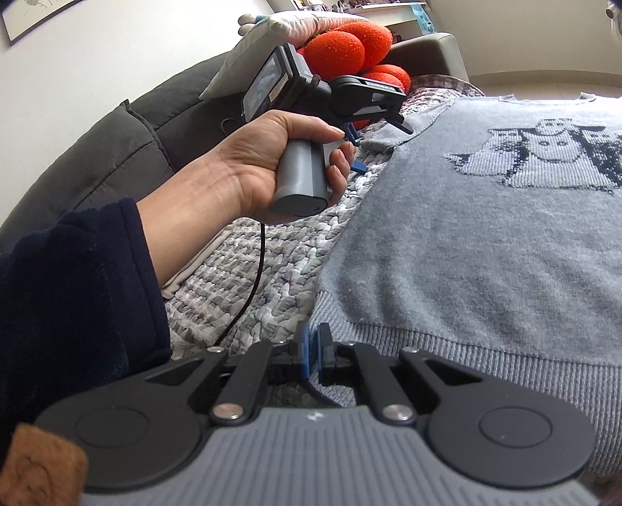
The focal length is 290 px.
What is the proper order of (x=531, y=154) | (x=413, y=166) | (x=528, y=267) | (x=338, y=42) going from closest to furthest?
(x=528, y=267) < (x=531, y=154) < (x=413, y=166) < (x=338, y=42)

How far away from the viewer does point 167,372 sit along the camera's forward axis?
0.073 metres

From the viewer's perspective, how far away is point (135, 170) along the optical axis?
2.004 ft

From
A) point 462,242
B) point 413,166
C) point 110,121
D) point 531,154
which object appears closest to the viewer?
point 462,242

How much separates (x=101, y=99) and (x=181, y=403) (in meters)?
1.097

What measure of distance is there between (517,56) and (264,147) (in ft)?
7.433

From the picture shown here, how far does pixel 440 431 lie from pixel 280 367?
0.060 meters

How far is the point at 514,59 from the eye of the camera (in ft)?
4.264

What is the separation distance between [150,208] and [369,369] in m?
0.161

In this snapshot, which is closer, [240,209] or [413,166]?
[240,209]

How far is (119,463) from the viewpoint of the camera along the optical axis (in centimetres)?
3.4

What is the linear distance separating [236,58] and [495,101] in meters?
0.571

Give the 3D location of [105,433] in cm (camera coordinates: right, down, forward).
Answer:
(-4.3, 3.7, 4.1)

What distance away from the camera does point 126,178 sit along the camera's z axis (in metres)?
0.596

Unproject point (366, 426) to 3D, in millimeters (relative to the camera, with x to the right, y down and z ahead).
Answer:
(11, 35, 53)

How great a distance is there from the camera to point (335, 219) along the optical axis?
1.082 ft

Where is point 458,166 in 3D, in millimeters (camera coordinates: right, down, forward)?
(157, -100, 272)

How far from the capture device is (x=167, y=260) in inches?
6.45

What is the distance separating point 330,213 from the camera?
13.59 inches

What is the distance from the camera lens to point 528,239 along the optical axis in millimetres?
167

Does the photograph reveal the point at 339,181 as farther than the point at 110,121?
No

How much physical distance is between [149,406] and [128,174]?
735 mm

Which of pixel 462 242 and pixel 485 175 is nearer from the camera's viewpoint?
pixel 462 242
